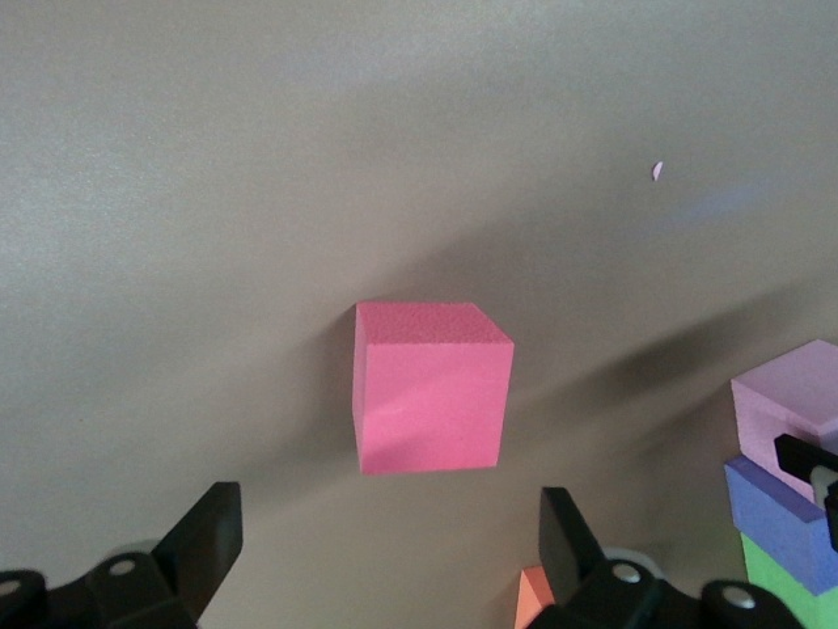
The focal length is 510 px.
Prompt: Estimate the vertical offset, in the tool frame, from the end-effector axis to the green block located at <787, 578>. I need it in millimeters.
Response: Down by 123 millimeters

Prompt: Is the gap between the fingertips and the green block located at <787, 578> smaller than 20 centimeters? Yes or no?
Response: No

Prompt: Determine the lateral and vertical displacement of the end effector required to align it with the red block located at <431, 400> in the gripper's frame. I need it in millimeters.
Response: Right by 14 millimeters, up by 26 millimeters

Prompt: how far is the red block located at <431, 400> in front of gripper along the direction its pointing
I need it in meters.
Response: About 0.046 meters

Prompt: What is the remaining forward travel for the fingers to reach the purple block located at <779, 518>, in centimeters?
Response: About 13.7 centimeters

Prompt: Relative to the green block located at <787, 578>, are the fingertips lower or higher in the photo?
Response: Higher

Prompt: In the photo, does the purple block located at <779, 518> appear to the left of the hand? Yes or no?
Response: No

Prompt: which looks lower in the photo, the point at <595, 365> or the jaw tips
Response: The jaw tips

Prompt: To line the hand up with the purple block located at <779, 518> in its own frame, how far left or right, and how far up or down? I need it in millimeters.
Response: Right by 227 millimeters, down by 71 millimeters

